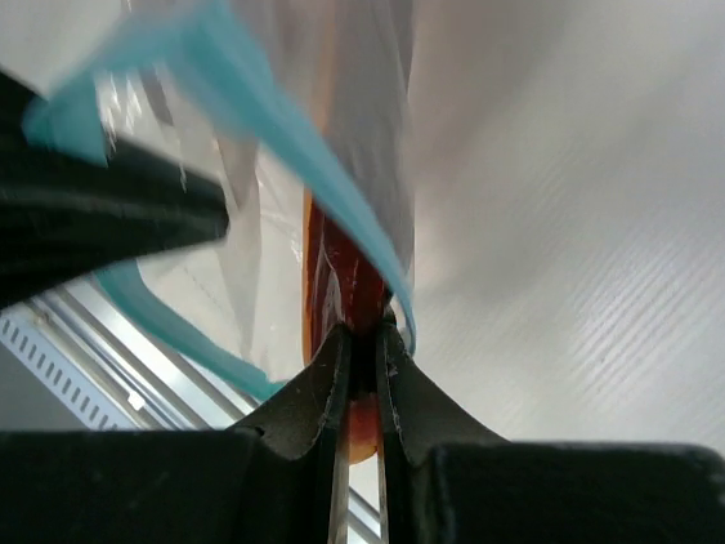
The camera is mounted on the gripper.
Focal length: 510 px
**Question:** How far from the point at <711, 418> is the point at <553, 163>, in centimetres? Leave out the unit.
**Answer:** 15.9

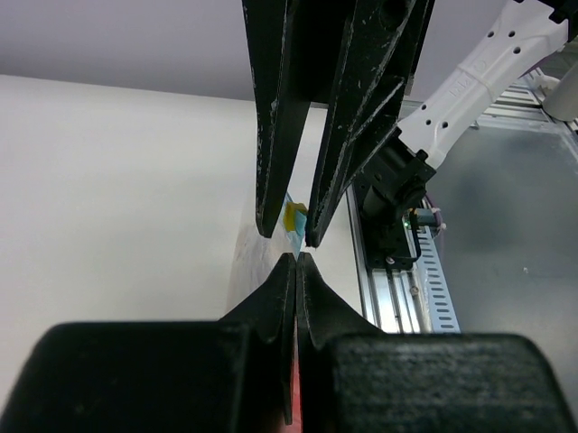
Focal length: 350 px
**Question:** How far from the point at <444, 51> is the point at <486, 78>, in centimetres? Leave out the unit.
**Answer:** 35.5

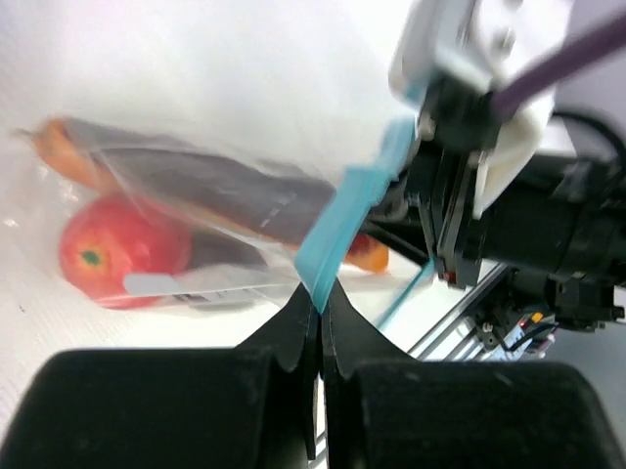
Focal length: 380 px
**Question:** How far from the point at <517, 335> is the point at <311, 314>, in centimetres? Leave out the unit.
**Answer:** 54.6

